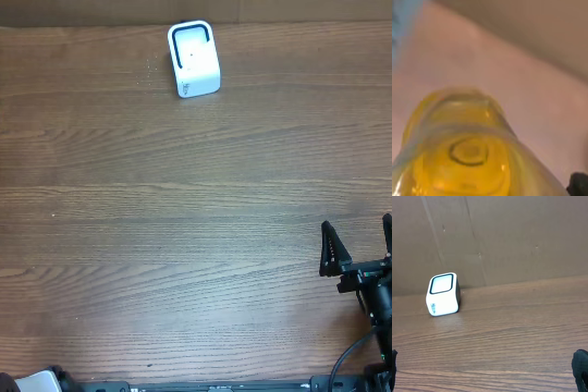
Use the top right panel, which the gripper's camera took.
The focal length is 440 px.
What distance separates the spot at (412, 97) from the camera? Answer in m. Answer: Maybe 0.588 meters.
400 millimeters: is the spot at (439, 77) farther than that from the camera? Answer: yes
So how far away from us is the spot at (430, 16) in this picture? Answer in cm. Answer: The spot at (430, 16) sits about 65.2 centimeters away.
